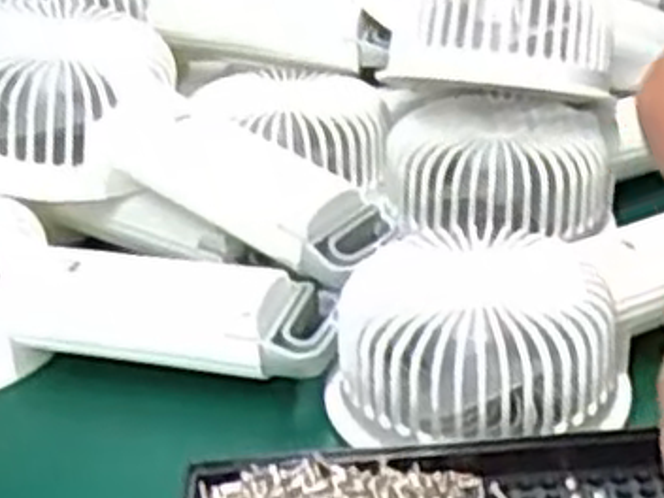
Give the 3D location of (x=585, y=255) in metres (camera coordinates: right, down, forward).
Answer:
(0.077, 0.002, 0.369)

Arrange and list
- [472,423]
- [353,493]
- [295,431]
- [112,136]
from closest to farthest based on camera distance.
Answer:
1. [353,493]
2. [472,423]
3. [295,431]
4. [112,136]

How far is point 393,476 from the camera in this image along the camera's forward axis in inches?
12.24

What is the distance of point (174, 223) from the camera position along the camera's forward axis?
428mm

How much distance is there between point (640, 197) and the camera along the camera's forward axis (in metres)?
0.471

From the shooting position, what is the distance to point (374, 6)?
504mm

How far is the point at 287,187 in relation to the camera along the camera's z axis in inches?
15.95

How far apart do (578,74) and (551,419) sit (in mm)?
142

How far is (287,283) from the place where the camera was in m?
0.385

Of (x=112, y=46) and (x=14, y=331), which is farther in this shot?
(x=112, y=46)

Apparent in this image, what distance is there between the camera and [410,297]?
1.163 ft

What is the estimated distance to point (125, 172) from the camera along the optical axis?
1.362ft

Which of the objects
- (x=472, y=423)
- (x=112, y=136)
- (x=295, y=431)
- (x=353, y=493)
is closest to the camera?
(x=353, y=493)

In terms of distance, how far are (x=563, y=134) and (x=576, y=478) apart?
0.531 feet

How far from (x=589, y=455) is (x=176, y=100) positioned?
0.194 metres

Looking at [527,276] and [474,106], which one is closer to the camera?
[527,276]

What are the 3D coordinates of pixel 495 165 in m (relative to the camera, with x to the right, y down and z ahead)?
(0.057, -0.029, 0.428)

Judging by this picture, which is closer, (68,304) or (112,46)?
(68,304)

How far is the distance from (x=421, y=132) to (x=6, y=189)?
146 mm

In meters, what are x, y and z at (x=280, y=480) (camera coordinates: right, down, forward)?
(-0.013, 0.057, 0.304)

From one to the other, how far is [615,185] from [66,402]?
218mm

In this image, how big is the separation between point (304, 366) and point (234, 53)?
18.3 cm

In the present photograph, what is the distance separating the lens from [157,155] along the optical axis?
1.355 feet
